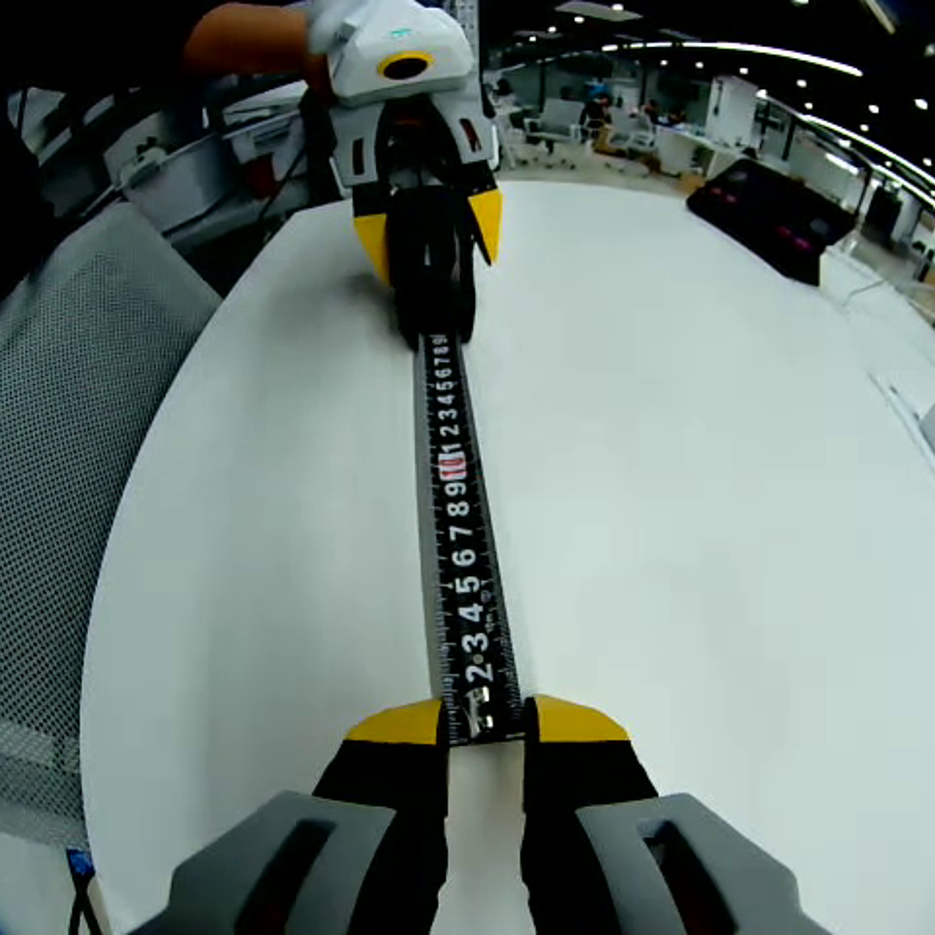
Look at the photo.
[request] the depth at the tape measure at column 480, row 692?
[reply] about 12cm
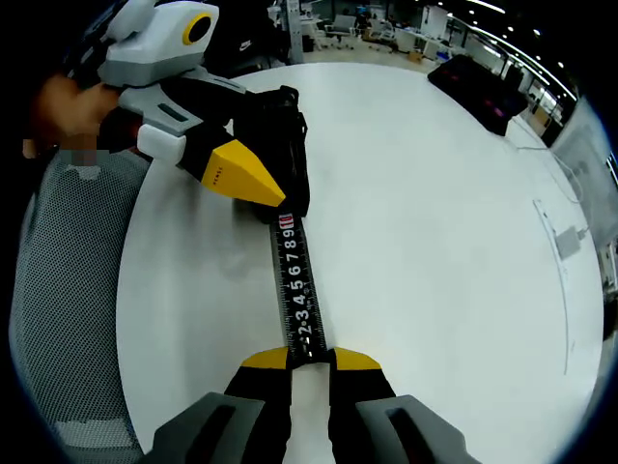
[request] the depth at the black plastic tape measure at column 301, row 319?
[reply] about 11cm
